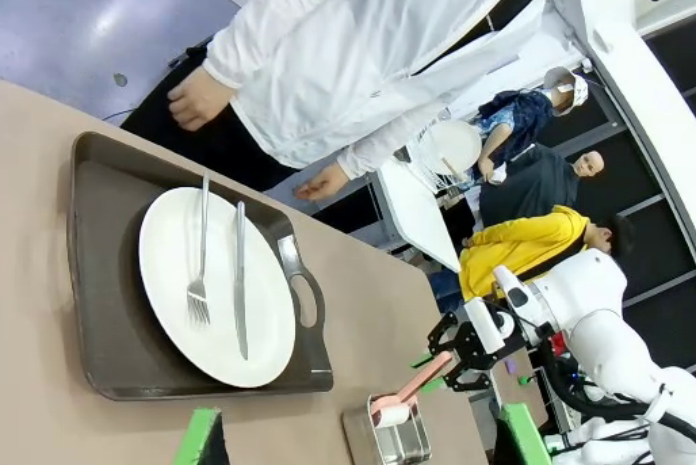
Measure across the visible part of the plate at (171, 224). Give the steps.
Real size ≈ 25.1 cm
Edges: (168, 191), (265, 384)
Size in the image = √((265 − 168)² + (384 − 191)²) = 216 px
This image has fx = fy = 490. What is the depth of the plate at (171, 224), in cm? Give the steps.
Depth = focal length × real size / size in the image = 490 × 25.1 / 216 = 56.9 cm
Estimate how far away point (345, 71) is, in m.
0.744
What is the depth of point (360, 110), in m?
0.806
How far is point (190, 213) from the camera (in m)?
0.562
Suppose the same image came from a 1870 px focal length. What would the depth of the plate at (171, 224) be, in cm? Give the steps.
Depth = focal length × real size / size in the image = 1870 × 25.1 / 216 = 217.3 cm
